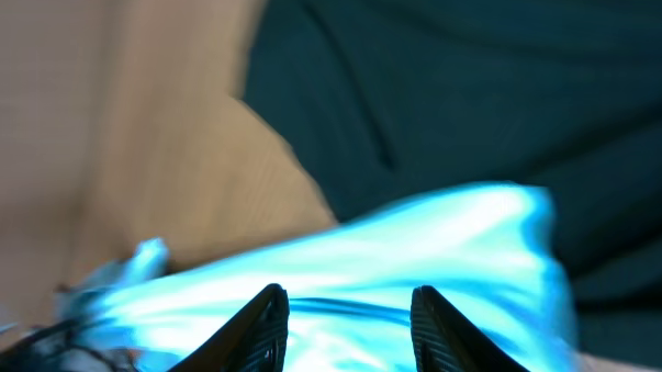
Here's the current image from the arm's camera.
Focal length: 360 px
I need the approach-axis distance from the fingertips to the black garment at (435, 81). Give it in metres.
0.208 m
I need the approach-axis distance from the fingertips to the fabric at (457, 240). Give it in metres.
0.168 m
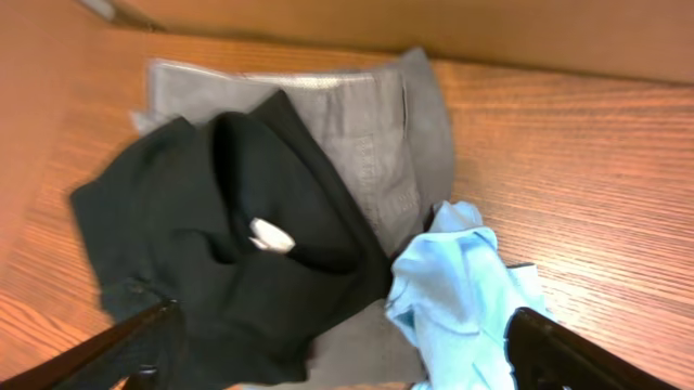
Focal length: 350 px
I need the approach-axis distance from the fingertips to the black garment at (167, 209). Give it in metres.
0.135 m
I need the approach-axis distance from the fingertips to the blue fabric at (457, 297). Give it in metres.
0.100 m
